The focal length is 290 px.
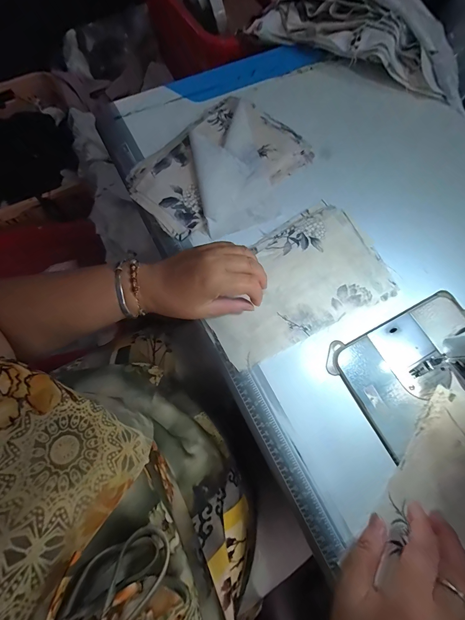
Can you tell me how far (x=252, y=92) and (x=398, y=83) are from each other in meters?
0.24

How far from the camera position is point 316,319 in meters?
0.35

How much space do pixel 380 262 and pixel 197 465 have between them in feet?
1.08

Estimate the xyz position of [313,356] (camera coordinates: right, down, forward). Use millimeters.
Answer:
(96, 56, 342)

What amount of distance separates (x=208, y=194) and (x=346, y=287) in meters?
0.22

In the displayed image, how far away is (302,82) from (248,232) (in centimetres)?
32.4

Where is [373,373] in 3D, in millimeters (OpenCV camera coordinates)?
(164, 74, 335)

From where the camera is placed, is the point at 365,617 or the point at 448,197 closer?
the point at 365,617

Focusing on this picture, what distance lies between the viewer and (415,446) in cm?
30.7

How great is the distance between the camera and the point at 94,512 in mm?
170

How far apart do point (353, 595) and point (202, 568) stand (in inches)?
4.65

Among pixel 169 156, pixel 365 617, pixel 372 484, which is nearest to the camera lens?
pixel 365 617

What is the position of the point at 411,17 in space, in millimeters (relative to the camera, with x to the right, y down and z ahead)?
(290, -474, 467)

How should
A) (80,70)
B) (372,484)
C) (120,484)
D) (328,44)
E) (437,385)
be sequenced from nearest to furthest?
(120,484) < (372,484) < (437,385) < (328,44) < (80,70)

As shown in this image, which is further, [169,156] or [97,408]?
[169,156]

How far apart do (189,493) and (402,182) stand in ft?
2.03

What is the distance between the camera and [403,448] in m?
0.31

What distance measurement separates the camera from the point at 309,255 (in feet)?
1.25

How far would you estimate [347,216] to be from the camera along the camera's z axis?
402 mm

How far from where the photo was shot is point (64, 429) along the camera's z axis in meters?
0.19

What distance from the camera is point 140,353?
47.4 centimetres

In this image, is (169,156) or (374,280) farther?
(169,156)

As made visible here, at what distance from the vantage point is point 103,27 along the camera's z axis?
0.93m
